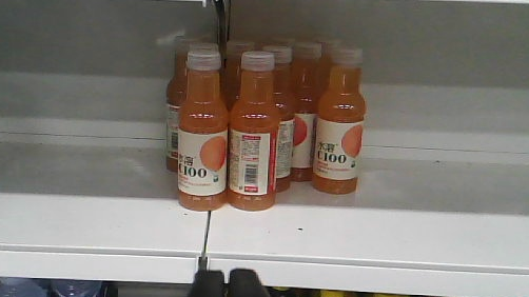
distance from camera to the orange juice bottle seen at [254, 115]: 0.627 metres
the orange juice bottle seen at [254, 115] physical width: 0.058 metres
the orange juice bottle seen at [254, 115] longest dimension: 0.196 metres
